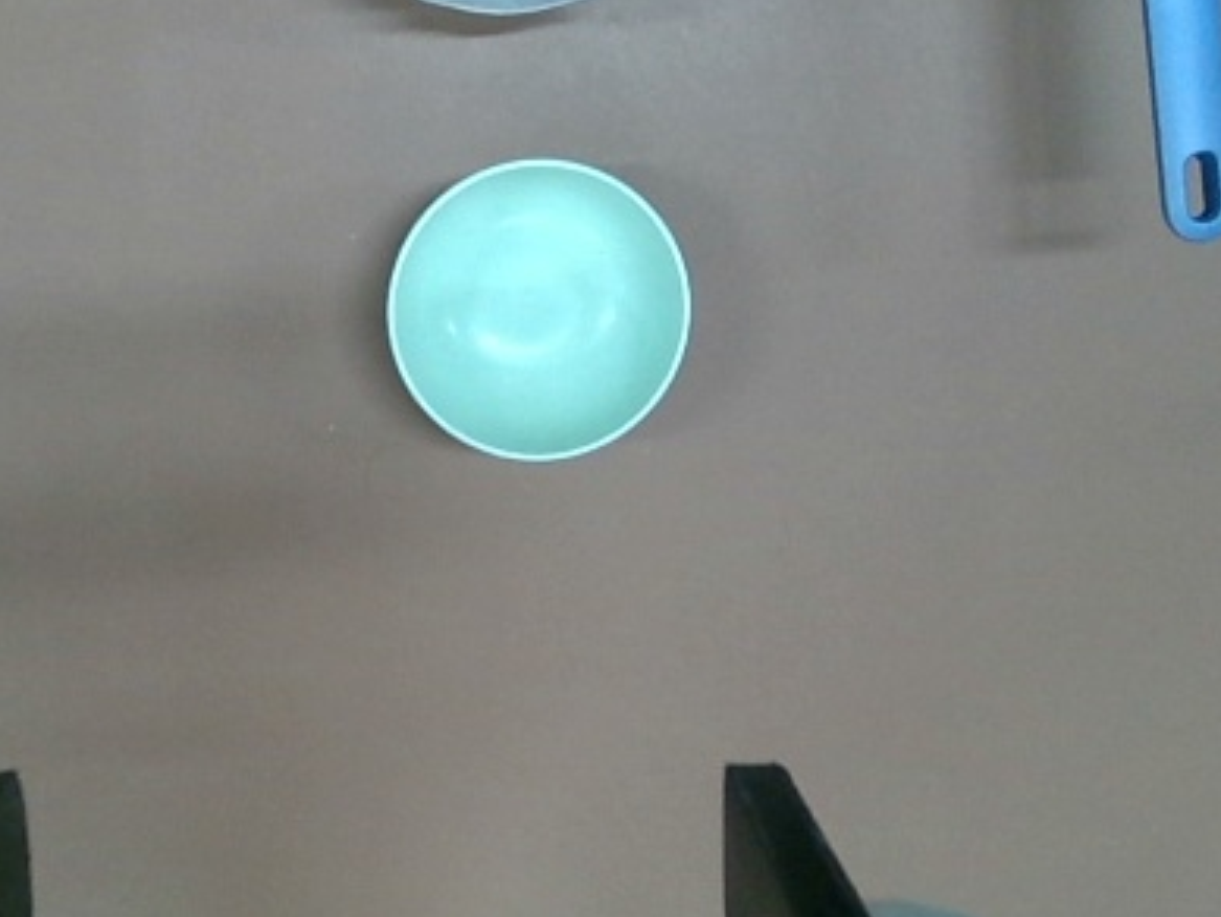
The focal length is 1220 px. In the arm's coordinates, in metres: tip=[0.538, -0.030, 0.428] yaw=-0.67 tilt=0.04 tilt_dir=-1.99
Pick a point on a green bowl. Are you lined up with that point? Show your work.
Green bowl: pixel (535, 299)
Going straight down, the gripper lands at: (415, 346)
Error right in the image ≈ 0.056 m
Error up in the image ≈ 0.018 m
Image right, in the arm's axes = (cos(yaw), sin(yaw)) = (cos(-0.67), sin(-0.67)) = (0.784, -0.621)
Image up, in the arm's axes = (-sin(yaw), cos(yaw)) = (0.621, 0.784)
Move = error right · image right + error up · image up = 0.056 · (0.784, -0.621) + 0.018 · (0.621, 0.784) = (0.055, -0.021) m
New position = tip + move = (0.538, -0.030) + (0.055, -0.021) = (0.593, -0.051) m
Distance to move = √(0.055² + (-0.021)²) = 0.059 m
Lined up (within 0.02 m)? 0.059 ≥ 0.02, so no
